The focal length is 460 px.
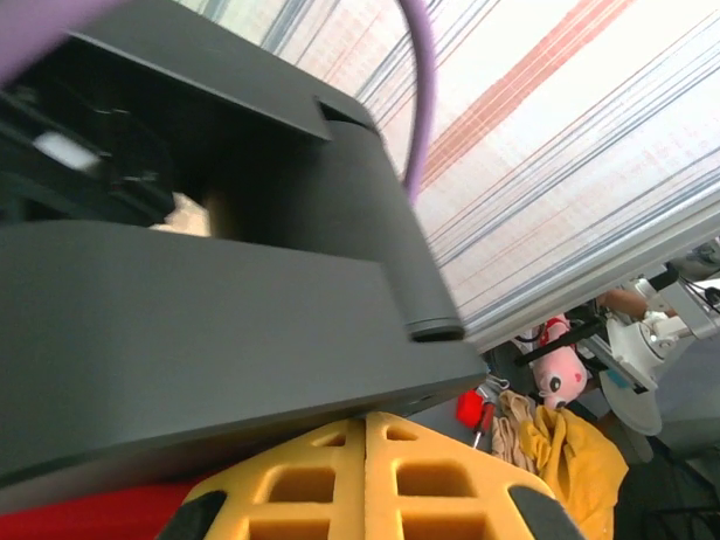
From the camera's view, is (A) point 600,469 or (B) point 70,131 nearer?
(B) point 70,131

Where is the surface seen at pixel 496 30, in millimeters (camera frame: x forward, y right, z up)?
(446, 135, 236)

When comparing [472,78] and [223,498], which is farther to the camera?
[472,78]

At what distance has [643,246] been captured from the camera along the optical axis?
53.5cm

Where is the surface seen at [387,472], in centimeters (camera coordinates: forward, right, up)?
(6.7, 0.4, -3.0)

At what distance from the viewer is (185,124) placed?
10.9 cm

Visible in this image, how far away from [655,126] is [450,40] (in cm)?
23.1

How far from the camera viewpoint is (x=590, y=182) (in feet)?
1.708

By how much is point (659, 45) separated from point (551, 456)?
0.528m

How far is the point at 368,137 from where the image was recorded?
0.136m

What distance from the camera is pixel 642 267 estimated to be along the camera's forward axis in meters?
0.548

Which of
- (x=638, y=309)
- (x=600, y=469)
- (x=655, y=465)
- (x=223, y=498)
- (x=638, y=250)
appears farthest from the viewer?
(x=655, y=465)

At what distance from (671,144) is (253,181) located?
51.4cm

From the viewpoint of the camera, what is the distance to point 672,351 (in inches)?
43.72

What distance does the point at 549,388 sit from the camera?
0.805 m

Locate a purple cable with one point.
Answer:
[422, 97]

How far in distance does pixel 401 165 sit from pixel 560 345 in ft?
1.415

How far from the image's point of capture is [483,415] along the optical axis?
0.691 meters
